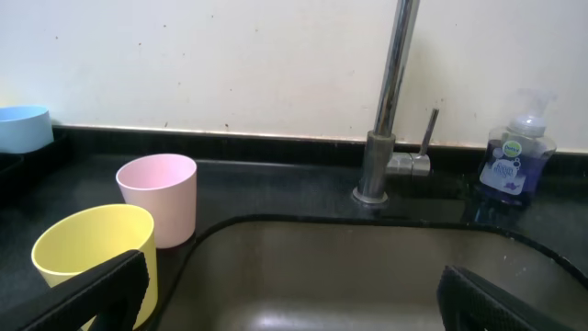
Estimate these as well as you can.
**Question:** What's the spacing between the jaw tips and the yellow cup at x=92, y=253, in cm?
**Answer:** The gap is 21.5 cm.

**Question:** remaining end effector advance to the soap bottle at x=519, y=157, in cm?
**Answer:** 27.8 cm in the pointing direction.

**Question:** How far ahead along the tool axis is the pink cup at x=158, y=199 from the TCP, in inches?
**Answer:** Roughly 5.2 in.

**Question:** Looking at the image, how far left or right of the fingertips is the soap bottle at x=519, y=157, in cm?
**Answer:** Just about 27.3 cm right.

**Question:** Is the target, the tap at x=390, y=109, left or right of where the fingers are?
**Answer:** For the tap at x=390, y=109, it's right.

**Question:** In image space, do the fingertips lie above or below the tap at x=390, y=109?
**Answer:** In the photo, the fingertips are below the tap at x=390, y=109.

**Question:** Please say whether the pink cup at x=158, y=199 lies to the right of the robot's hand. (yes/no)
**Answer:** No.

